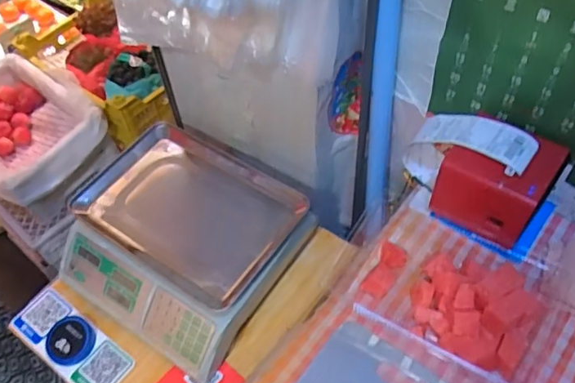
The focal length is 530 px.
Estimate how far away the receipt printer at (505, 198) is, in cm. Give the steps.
Edge pixels: (540, 137), (491, 241)
Physical span ≈ 15.2 cm
Span in the image = sqrt((540 - 491)^2 + (241 - 137)^2) = 115 px
Depth = focal length * physical span / span in the image = 530 * 15.2 / 115 = 70.1 cm
